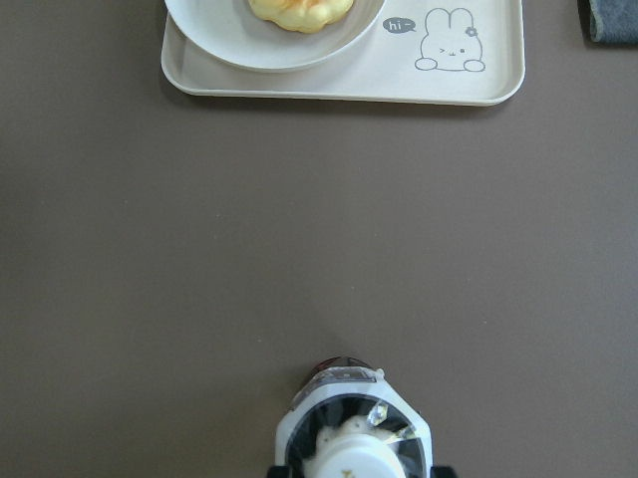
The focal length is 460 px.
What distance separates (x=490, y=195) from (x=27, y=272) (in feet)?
1.239

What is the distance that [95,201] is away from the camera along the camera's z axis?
0.380 m

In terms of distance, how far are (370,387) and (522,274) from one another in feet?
0.736

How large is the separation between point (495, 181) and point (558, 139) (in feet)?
0.216

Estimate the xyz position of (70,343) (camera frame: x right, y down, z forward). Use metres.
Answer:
(-0.193, 0.082, 0.355)

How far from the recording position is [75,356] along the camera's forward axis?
0.353 metres

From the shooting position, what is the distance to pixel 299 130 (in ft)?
1.278

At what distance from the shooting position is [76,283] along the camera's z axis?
0.365 metres

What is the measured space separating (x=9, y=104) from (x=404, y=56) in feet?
1.140

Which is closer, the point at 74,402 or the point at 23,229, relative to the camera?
the point at 74,402

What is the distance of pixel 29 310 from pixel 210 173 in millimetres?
178

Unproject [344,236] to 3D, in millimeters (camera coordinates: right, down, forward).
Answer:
(19, -1, 368)

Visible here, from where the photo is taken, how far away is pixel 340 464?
0.454 ft

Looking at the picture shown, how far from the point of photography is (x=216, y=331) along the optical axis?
354mm

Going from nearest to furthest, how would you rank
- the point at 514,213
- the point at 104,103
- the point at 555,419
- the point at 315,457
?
1. the point at 315,457
2. the point at 555,419
3. the point at 514,213
4. the point at 104,103

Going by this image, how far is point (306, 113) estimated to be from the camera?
0.393 m

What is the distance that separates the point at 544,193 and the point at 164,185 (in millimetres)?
310

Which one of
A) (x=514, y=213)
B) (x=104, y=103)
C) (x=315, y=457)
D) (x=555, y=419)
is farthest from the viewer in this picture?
(x=104, y=103)

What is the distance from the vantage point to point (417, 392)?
34.1cm

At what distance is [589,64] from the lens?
39.6 centimetres

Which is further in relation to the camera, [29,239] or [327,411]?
[29,239]

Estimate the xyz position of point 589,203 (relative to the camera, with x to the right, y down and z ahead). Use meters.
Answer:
(0.216, -0.027, 0.369)

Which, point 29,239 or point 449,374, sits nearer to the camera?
point 449,374
